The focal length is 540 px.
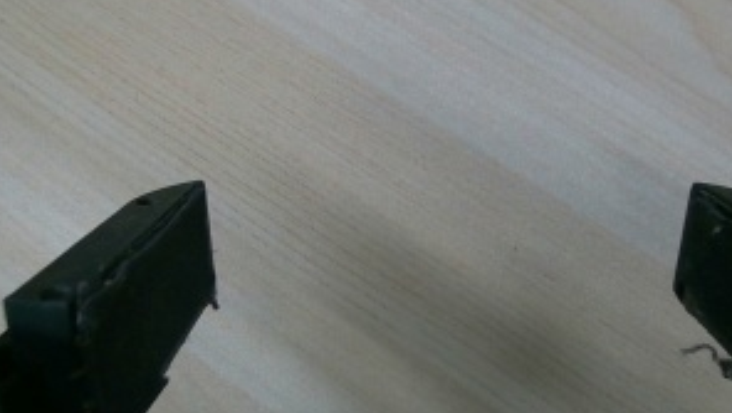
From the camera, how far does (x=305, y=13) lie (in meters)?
0.147

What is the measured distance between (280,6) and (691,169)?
11.7 centimetres

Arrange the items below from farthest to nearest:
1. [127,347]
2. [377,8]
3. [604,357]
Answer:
[377,8] → [604,357] → [127,347]

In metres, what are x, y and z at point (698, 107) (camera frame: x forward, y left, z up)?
(0.132, -0.086, 0.025)

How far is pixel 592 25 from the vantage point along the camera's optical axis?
0.138 meters

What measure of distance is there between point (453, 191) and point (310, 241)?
0.038m

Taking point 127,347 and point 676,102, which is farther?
point 676,102

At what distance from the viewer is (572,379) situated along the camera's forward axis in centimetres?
12.5

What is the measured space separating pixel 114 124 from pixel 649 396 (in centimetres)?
15.1

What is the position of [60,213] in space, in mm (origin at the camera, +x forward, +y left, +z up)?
(145, 80, -2)

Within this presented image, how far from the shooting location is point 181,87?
147 mm

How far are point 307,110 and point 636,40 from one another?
90 mm

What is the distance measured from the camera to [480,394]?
127 mm

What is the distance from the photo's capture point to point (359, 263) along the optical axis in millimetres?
135

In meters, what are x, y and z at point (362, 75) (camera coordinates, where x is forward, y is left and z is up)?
(0.143, 0.001, 0.035)

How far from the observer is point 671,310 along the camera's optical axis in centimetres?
12.5

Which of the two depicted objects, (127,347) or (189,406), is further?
(189,406)

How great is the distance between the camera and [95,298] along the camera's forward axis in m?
0.063

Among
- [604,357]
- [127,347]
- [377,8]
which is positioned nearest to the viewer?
[127,347]

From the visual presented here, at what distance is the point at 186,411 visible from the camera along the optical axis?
0.133 m

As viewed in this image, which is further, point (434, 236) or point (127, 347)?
point (434, 236)

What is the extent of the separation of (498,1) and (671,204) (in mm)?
70
